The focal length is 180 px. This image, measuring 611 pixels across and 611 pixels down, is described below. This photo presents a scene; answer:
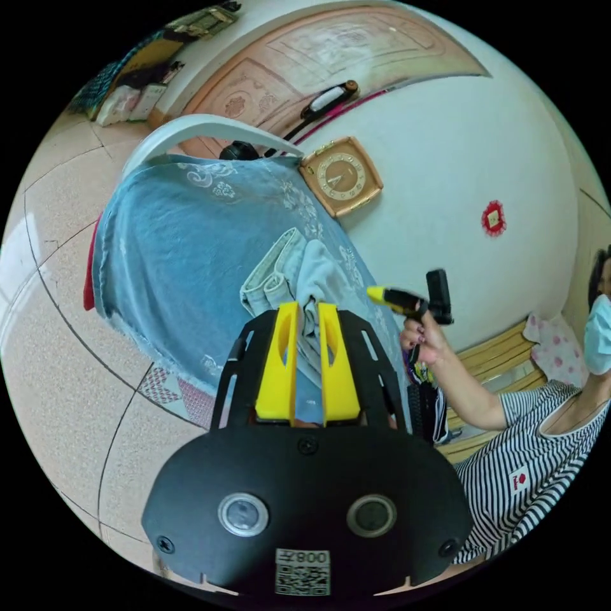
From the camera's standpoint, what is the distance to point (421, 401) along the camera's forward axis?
1289mm

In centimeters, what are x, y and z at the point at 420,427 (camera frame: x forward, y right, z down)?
(115.5, 95.0, 98.4)

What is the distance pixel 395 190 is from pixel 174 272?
5.243 ft

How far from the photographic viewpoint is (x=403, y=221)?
1.319 meters

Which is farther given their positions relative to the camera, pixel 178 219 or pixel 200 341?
pixel 200 341

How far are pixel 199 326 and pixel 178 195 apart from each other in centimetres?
26.9

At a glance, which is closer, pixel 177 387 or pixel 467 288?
pixel 177 387

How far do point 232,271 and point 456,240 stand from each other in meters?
1.935

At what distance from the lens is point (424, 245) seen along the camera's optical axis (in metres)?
1.418

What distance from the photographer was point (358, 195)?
1203mm

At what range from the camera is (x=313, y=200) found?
3.621 feet

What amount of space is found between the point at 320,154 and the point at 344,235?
673 mm

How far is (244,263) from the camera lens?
1.195 feet

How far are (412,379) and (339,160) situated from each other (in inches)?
84.59

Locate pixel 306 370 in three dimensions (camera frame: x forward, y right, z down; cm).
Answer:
(38.9, -0.5, 13.3)

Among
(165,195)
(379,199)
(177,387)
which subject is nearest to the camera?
(165,195)

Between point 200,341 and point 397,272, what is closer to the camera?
point 200,341

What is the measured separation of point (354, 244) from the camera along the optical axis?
1.562 m

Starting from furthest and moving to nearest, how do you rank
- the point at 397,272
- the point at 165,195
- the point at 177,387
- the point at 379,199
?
the point at 397,272 > the point at 379,199 > the point at 177,387 > the point at 165,195

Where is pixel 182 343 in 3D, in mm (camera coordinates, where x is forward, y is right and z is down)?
(363, -303, 76)

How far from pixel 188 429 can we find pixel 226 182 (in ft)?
3.336

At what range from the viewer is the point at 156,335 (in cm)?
35.3

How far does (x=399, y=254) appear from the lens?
153.3 cm
